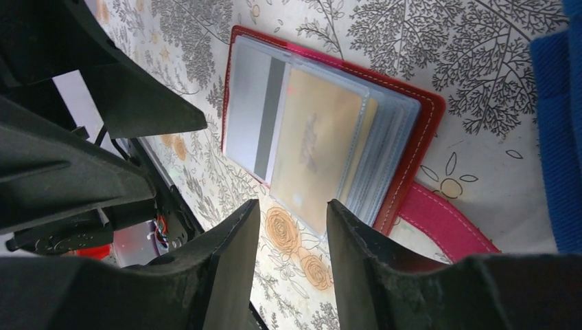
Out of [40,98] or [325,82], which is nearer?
[325,82]

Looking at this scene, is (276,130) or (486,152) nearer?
(486,152)

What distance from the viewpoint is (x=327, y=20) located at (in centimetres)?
16.0

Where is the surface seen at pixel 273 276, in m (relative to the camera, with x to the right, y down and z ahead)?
(-0.018, 0.094, 0.259)

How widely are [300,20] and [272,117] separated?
0.199 ft

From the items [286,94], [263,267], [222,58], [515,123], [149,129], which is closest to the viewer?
[515,123]

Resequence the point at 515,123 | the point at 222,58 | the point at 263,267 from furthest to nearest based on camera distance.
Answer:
1. the point at 263,267
2. the point at 222,58
3. the point at 515,123

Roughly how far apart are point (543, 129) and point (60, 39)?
10.08 inches

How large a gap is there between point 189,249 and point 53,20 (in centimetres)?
18.9

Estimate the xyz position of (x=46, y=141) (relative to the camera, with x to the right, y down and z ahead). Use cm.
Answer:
(-10.1, -1.1, 11.9)

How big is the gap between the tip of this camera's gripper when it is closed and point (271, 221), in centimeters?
9.8

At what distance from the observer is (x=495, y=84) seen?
0.11m

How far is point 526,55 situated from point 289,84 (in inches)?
4.37

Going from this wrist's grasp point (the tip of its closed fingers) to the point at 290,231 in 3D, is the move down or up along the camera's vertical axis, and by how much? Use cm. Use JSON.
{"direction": "down", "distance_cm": 2.9}

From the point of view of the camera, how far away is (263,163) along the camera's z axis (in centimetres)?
21.4

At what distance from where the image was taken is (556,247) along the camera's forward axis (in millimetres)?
110

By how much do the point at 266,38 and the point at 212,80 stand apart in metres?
0.08

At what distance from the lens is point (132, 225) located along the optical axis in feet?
1.25

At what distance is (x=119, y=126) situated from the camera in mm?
212

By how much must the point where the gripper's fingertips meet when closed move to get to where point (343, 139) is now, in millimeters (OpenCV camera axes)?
(26, -33, 4)

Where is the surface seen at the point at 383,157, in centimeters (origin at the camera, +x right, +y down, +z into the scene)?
(4.3, -0.5, 14.3)

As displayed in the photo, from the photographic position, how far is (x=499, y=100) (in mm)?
113

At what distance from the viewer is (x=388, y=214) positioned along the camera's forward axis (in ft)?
0.51

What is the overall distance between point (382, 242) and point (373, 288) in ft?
0.10

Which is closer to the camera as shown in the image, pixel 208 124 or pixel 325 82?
pixel 325 82

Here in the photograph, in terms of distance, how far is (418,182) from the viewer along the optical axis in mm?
144

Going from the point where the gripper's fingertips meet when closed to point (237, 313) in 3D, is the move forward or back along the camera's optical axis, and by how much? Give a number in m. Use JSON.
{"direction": "back", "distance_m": 0.055}
